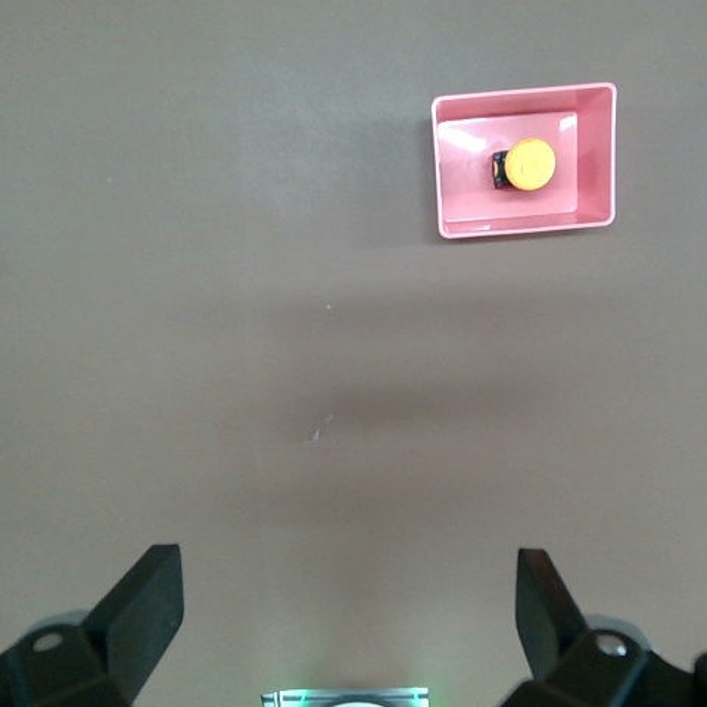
In the camera image, which side of the pink bin at (475, 125) is the hand on: right or left?
A. right
B. left
B.
Given a maximum fingertip travel of 0.2 meters, is the yellow button at (530, 158) out of reach of the gripper?
A. Yes
B. No
A.
